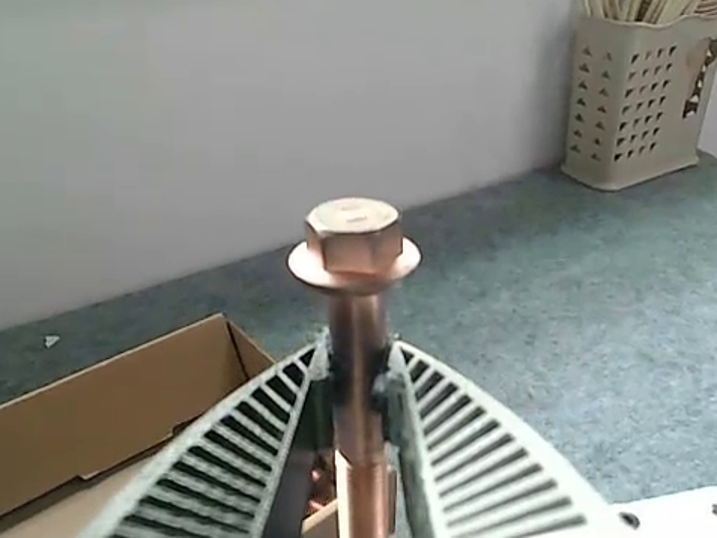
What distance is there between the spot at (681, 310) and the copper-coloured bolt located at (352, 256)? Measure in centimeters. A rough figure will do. Approximately 45 cm.
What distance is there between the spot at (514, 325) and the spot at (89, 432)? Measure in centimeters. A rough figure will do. Approximately 28 cm.
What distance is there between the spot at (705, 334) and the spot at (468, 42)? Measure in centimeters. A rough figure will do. Approximately 30 cm.
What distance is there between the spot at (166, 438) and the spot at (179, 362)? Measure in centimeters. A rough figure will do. Approximately 4 cm.
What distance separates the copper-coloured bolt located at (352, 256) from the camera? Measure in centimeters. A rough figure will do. Approximately 11 cm.
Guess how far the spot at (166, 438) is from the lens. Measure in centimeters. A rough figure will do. Approximately 38 cm.
